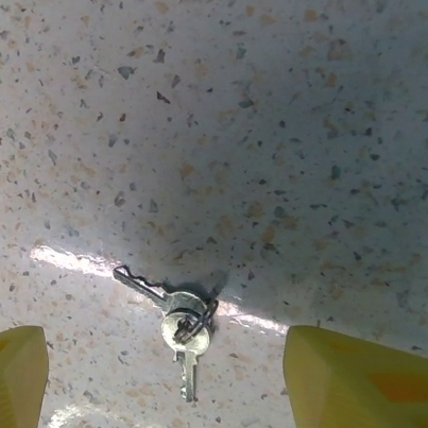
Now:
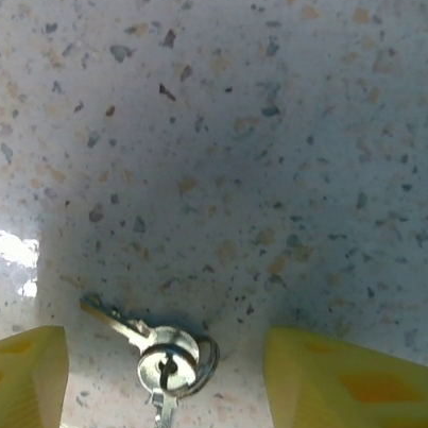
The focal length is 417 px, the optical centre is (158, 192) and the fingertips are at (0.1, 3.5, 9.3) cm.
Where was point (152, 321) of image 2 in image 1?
[170, 287]
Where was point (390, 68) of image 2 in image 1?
[342, 55]
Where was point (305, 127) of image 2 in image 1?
[276, 114]
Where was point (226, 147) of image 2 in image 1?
[214, 136]
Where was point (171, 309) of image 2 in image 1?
[185, 277]
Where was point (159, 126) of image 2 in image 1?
[160, 125]
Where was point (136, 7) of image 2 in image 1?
[134, 36]
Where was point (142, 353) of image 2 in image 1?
[164, 316]
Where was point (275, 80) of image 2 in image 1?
[246, 77]
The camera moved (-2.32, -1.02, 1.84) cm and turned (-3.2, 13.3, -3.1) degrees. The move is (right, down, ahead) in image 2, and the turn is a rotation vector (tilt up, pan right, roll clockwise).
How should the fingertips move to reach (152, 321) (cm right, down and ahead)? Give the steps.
Match in image 1: (170, 287)
Lens distortion: small
With the camera's turn undone = (170, 287) rotated by (3.2, -13.3, 3.1) degrees = (68, 262)
Shift in x = 68 − 152 = -84 px
Pixels from centre = 68 − 158 = -90 px
Depth = (focal length × move right − pixels from centre × move ahead) / shift = (417 × (-2.32) − (-90) × 1.84) / (-84) = (-967.44 − (-165.6)) / (-84) = -801.84 / (-84) = 9.5 cm
Right of the camera = (x − centre x) × depth / focal length = (152 − 158) × 9.5 / 417 = -0.1 cm
Down from the camera = (y − centre y) × depth / focal length = (321 − 192) × 9.5 / 417 = 2.9 cm
Offset = (right, down, depth) − fingertips = (-0.1, 2.9, 9.5) − (0.1, 3.5, 9.3) = (-0.2, -0.6, 0.2) cm
Is that point where the fingertips would close? yes
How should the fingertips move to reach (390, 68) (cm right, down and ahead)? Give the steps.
Match in image 1: (342, 55)
Lens distortion: small
With the camera's turn undone = (342, 55) rotated by (3.2, -13.3, 3.1) degrees = (245, 47)
Shift in x = 245 − 390 = -145 px
Pixels from centre = 245 − 158 = 87 px
Depth = (focal length × move right − pixels from centre × move ahead) / shift = (417 × (-2.32) − 87 × 1.84) / (-145) = (-967.44 − 160.08) / (-145) = -1127.52 / (-145) = 7.8 cm
Right of the camera = (x − centre x) × depth / focal length = (390 − 158) × 7.8 / 417 = 4.3 cm
Down from the camera = (y − centre y) × depth / focal length = (68 − 192) × 7.8 / 417 = -2.3 cm
Offset = (right, down, depth) − fingertips = (4.3, -2.3, 7.8) − (0.1, 3.5, 9.3) = (4.2, -5.8, -1.5) cm
Is that point where the fingertips would close? no
